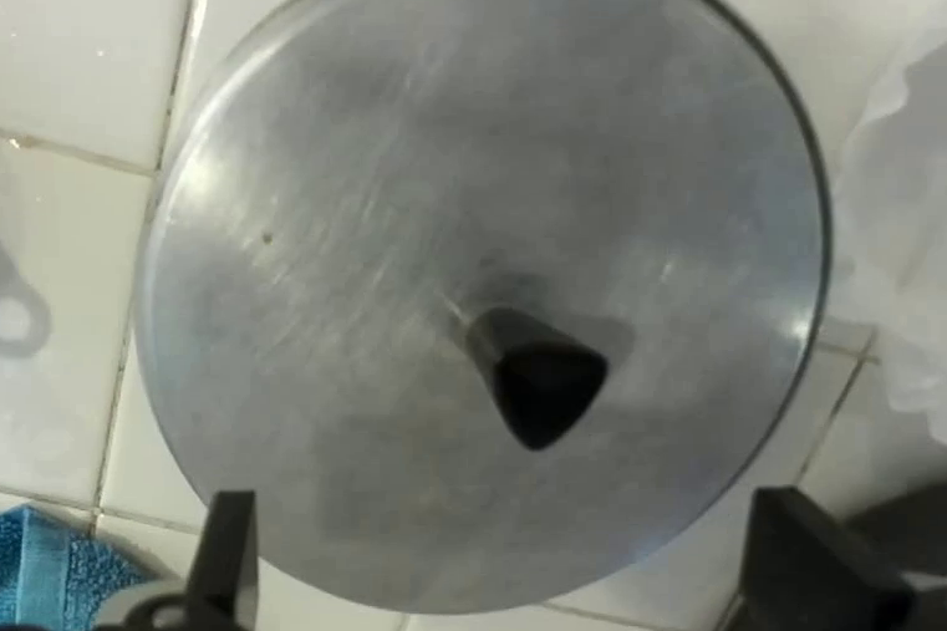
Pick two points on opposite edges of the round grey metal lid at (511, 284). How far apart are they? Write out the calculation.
True size ≈ 13.5 cm
Edge pixels: (141, 284), (824, 284)
Apparent size = 824 - 141 = 683 px
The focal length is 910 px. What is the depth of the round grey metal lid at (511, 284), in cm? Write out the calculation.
Distance from the camera = focal length · true size / apparent size = 910 · 13.5 / 683 = 18.0 cm
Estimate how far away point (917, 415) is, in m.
0.291
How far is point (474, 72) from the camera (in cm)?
16.1
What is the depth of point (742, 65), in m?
0.162
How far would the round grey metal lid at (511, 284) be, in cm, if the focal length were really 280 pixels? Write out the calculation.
Distance from the camera = focal length · true size / apparent size = 280 · 13.5 / 683 = 5.5 cm
